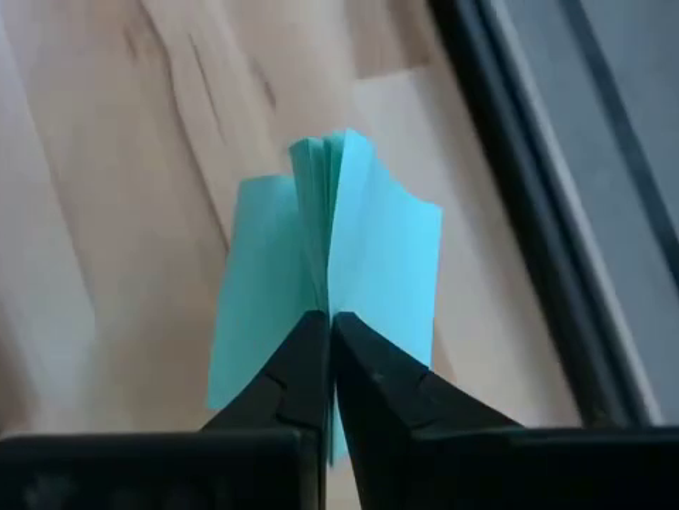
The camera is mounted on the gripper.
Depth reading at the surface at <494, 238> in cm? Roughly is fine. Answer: around 21 cm
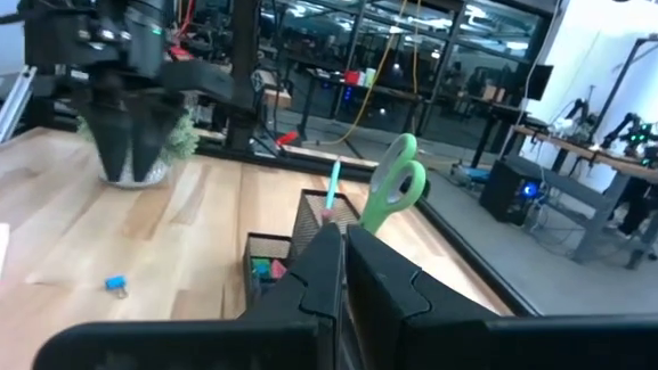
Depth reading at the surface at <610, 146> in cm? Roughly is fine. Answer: around 310 cm
